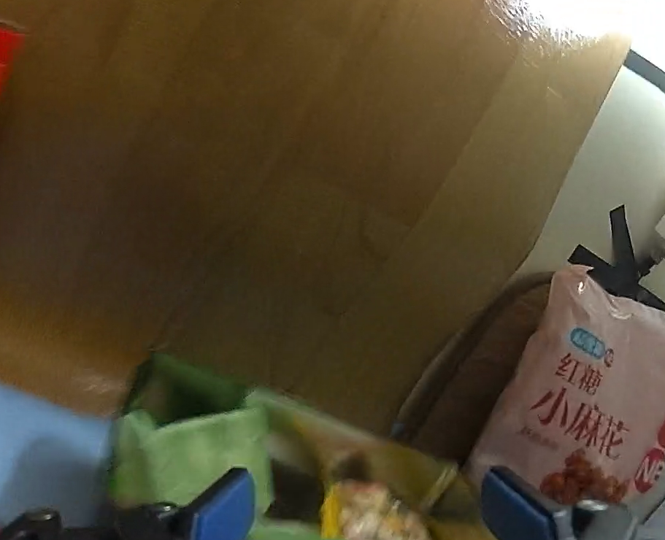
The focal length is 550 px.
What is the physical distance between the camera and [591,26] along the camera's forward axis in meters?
0.330

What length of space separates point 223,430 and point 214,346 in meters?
0.120

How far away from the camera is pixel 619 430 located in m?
0.375

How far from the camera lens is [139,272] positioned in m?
0.316

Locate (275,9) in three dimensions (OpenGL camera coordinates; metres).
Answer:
(-0.034, 0.147, -0.278)

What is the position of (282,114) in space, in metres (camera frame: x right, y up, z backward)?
(-0.030, 0.090, -0.301)

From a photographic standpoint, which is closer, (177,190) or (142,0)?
(142,0)

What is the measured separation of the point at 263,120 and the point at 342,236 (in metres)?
0.089

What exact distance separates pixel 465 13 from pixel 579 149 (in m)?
0.130

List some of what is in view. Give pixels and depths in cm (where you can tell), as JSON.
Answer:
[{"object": "yellow bag", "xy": [386, 526]}, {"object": "green packet", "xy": [189, 449], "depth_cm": 21.2}]

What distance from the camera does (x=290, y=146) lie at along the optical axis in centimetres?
30.9

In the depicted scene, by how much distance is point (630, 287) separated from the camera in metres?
0.438

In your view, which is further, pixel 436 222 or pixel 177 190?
pixel 436 222

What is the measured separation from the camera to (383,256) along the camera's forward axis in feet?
1.150

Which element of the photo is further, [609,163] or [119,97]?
[609,163]

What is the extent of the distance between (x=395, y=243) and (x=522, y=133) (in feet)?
0.374

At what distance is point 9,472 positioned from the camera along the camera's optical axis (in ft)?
0.722

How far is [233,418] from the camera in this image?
0.244m
